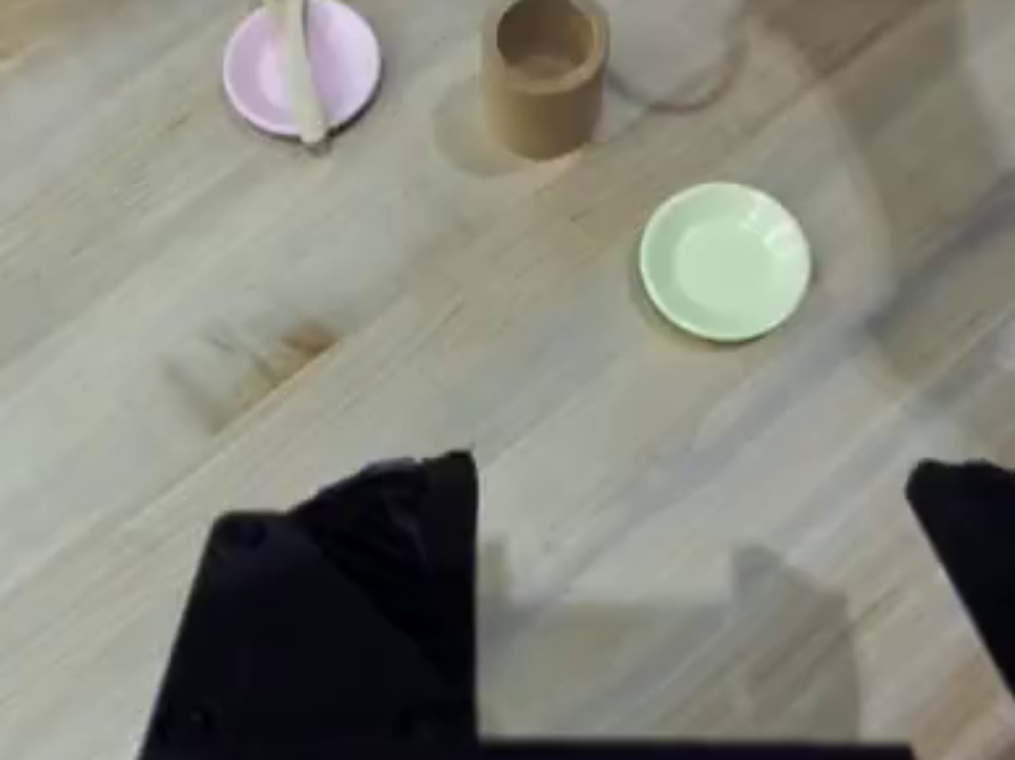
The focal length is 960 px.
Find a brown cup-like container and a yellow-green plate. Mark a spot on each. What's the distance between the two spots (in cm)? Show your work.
Brown cup-like container: pixel (548, 27), depth: about 44.9 cm
Yellow-green plate: pixel (724, 248), depth: about 45.9 cm
Gap across the image: about 13.3 cm
Depth gap = 45.9 - 44.9 = 1.0 cm
Straight-line distance = sqrt(gap across the image^2 + depth gap^2) = sqrt(13.3^2 + 1.0^2) = 13.3 cm
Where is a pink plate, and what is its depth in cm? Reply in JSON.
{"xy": [343, 46], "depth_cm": 48.8}
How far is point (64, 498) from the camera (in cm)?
44.0
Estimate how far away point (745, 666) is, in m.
0.41
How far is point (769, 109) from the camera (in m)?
0.48
